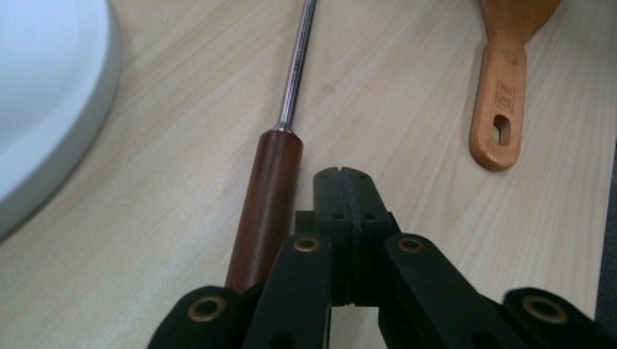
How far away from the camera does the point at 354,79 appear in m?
0.157

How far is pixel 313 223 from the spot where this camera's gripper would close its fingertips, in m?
0.034

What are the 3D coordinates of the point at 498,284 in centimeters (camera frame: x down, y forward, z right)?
(4.5, 12.7, 7.8)

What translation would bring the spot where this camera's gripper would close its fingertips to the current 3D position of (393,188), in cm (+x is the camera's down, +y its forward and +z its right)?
(-0.1, 2.3, 2.6)

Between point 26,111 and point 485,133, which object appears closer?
point 26,111

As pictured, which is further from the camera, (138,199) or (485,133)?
(485,133)

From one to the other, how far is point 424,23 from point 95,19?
172 mm

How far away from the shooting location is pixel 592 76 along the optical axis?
20.8cm

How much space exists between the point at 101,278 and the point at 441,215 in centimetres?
12.8

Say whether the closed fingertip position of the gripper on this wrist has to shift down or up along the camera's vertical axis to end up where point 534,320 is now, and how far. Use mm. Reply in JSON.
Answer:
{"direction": "down", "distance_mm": 17}

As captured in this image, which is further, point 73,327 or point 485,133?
point 485,133

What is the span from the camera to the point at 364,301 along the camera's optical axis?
0.246 ft

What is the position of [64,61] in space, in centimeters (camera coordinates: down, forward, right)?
(-4.1, 11.5, -8.9)

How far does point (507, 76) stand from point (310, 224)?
15.6 cm

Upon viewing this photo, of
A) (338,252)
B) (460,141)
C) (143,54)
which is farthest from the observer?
(460,141)

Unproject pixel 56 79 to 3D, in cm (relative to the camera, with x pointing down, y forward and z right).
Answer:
(-3.4, 11.1, -8.9)

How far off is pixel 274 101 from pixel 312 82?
2.3 centimetres

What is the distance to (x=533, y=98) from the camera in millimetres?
184

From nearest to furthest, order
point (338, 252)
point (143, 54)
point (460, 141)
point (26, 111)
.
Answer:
point (338, 252), point (26, 111), point (143, 54), point (460, 141)

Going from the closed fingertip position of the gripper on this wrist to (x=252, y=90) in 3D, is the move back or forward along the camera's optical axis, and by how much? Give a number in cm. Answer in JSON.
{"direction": "forward", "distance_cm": 2.8}

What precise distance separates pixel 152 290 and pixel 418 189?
10.9cm

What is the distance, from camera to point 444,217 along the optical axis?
0.135 m

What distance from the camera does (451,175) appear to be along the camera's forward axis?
0.478ft

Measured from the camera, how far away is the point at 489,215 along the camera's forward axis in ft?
0.461

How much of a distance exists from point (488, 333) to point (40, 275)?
11.7cm

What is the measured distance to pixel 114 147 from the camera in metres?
0.115

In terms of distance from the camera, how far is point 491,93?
0.164 meters
